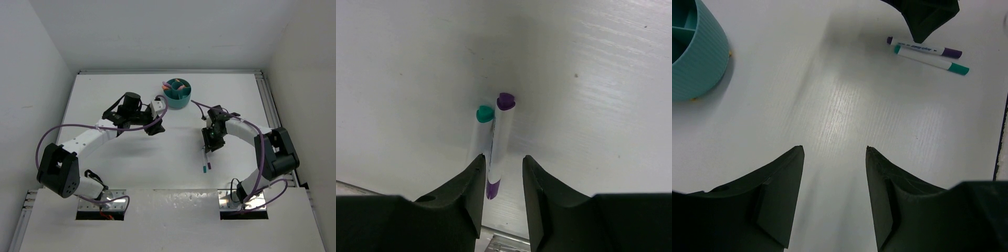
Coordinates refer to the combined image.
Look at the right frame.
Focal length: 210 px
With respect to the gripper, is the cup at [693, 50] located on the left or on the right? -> Left
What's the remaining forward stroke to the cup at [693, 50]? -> 5.2 in
